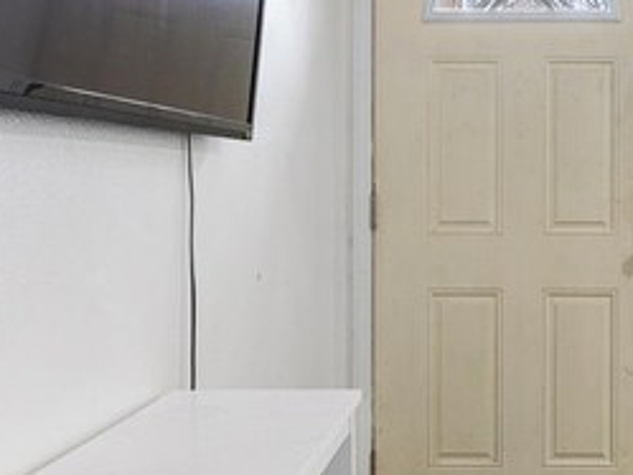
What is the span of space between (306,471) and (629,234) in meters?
1.97

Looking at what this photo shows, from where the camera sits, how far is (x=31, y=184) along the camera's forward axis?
1.30 metres

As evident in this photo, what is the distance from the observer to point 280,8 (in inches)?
93.6

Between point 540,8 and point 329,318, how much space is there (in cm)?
114

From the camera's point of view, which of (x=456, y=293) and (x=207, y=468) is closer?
(x=207, y=468)

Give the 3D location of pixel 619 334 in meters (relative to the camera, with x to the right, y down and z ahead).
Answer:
(0.93, 0.30, 2.90)

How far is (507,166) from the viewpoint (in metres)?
2.95

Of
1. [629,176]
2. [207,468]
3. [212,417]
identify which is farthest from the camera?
[629,176]

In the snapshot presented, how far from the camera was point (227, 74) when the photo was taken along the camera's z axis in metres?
1.81

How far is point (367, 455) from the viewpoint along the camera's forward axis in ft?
10.0

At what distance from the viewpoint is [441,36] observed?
2.96 m

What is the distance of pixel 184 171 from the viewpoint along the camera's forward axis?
1.83 meters

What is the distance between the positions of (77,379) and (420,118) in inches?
70.2

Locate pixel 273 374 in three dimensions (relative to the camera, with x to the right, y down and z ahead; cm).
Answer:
(-9, 32, 236)

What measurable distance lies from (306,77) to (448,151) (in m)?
0.56

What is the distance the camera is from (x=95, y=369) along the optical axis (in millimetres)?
1482

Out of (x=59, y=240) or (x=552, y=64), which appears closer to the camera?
(x=59, y=240)

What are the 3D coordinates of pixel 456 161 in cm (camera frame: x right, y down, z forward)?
(43, -24, 298)

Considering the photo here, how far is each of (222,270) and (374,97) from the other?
115 centimetres

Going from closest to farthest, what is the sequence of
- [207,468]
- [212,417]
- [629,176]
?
1. [207,468]
2. [212,417]
3. [629,176]

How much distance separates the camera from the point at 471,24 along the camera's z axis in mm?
2936

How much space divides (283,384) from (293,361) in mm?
107
